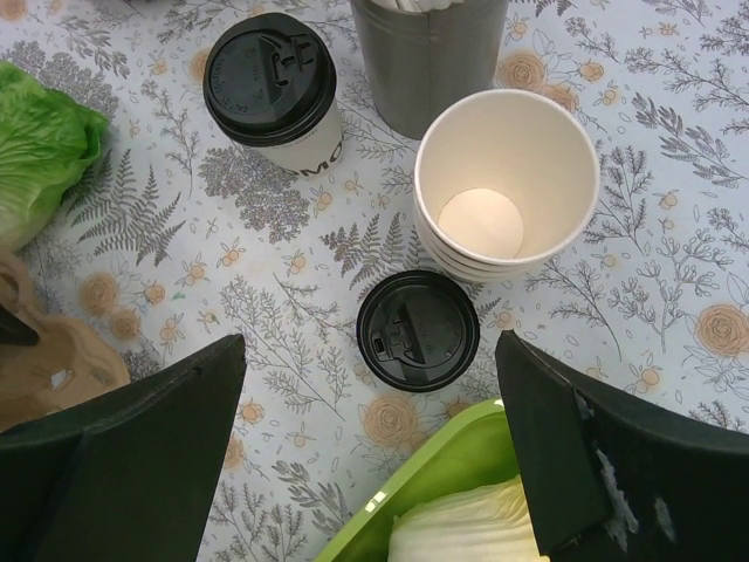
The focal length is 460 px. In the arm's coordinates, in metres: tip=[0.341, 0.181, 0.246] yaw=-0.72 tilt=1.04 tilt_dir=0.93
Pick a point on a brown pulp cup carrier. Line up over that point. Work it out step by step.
Brown pulp cup carrier: at (89, 369)
Going straight down, the gripper lands at: (408, 356)
Gap right in the image ≈ -0.254 m
Gap up in the image ≈ -0.011 m
Image right, in the arm's axes = (cos(yaw), sin(yaw)) = (cos(-0.72), sin(-0.72)) = (0.752, -0.659)
Image up, in the arm's axes = (-sin(yaw), cos(yaw)) = (0.659, 0.752)
Move = gap right * image right + gap up * image up = -0.254 * (0.752, -0.659) + (-0.011) * (0.659, 0.752) = (-0.198, 0.159) m
Goal = tip + move = (0.341, 0.181) + (-0.198, 0.159) = (0.143, 0.340) m
Distance to move = sqrt((-0.198)^2 + 0.159^2) = 0.254 m
Lined up before moving (within 0.02 m)? 0.254 >= 0.02, so no
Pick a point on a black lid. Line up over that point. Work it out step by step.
Black lid: at (417, 322)
Going straight down, the gripper lands at: (408, 356)
Gap right in the image ≈ 0.007 m
Gap up in the image ≈ 0.026 m
Image right, in the arm's axes = (cos(yaw), sin(yaw)) = (cos(-0.72), sin(-0.72)) = (0.752, -0.659)
Image up, in the arm's axes = (-sin(yaw), cos(yaw)) = (0.659, 0.752)
Move = gap right * image right + gap up * image up = 0.007 * (0.752, -0.659) + 0.026 * (0.659, 0.752) = (0.022, 0.015) m
Goal = tip + move = (0.341, 0.181) + (0.022, 0.015) = (0.363, 0.196) m
Distance to move = sqrt(0.022^2 + 0.015^2) = 0.027 m
Lined up before moving (within 0.02 m)? 0.027 >= 0.02, so no
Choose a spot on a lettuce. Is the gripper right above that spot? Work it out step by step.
Lettuce: at (50, 135)
Going straight down, the gripper lands at: (408, 356)
Gap right in the image ≈ -0.286 m
Gap up in the image ≈ 0.176 m
Image right, in the arm's axes = (cos(yaw), sin(yaw)) = (cos(-0.72), sin(-0.72)) = (0.752, -0.659)
Image up, in the arm's axes = (-sin(yaw), cos(yaw)) = (0.659, 0.752)
Move = gap right * image right + gap up * image up = -0.286 * (0.752, -0.659) + 0.176 * (0.659, 0.752) = (-0.099, 0.321) m
Goal = tip + move = (0.341, 0.181) + (-0.099, 0.321) = (0.242, 0.502) m
Distance to move = sqrt((-0.099)^2 + 0.321^2) = 0.336 m
Lined up (within 0.02 m)? 0.336 >= 0.02, so no
